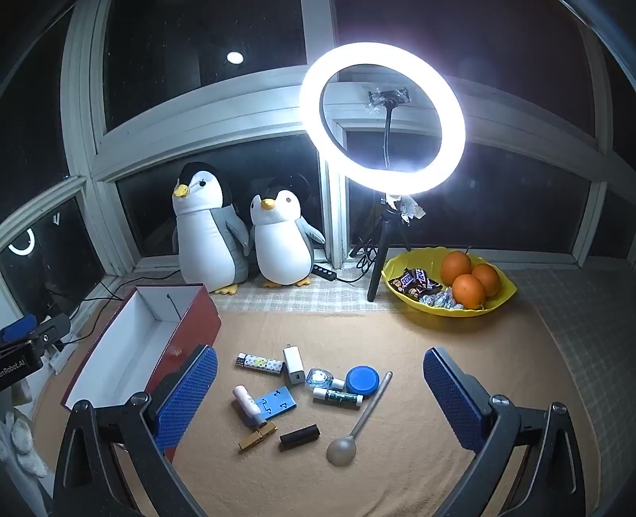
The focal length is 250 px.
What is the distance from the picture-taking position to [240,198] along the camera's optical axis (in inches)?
22.23

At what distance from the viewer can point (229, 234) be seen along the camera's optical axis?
1.678 ft

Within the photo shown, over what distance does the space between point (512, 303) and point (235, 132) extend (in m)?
0.712

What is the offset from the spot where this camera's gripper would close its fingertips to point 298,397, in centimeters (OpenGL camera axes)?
(-3.2, -14.2, -20.0)

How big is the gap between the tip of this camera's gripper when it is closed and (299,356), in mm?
242

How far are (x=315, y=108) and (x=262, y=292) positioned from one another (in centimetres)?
39.2

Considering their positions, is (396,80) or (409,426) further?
(396,80)

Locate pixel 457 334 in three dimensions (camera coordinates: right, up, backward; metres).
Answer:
(0.254, -0.107, -0.392)

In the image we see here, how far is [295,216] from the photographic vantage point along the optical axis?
1.590 feet

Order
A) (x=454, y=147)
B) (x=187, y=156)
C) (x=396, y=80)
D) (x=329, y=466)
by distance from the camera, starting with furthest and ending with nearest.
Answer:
(x=187, y=156)
(x=396, y=80)
(x=454, y=147)
(x=329, y=466)

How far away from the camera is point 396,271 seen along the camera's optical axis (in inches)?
20.14

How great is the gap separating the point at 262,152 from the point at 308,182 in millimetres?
129

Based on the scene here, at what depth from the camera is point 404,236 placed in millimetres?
507

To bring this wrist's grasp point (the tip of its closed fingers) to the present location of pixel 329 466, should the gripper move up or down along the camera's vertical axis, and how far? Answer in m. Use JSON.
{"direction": "down", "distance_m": 0.203}

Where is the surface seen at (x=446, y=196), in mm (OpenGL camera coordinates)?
(310, 194, -518)

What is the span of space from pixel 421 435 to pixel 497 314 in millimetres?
312

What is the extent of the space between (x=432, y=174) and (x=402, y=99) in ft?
0.471

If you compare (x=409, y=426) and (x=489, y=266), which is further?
(x=489, y=266)

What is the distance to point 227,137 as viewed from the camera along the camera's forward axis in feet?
1.444

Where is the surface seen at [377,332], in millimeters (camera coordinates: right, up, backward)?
(103, -100, -420)

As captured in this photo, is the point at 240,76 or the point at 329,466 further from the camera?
the point at 240,76

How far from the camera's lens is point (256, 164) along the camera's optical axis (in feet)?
1.684

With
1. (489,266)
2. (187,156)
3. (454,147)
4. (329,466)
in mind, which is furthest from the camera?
(187,156)

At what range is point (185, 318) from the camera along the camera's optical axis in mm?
335

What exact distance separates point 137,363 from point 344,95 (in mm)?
653

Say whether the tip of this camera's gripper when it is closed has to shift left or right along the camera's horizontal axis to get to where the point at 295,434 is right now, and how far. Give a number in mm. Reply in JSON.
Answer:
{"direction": "left", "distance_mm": 32}

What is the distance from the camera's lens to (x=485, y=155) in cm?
43.5
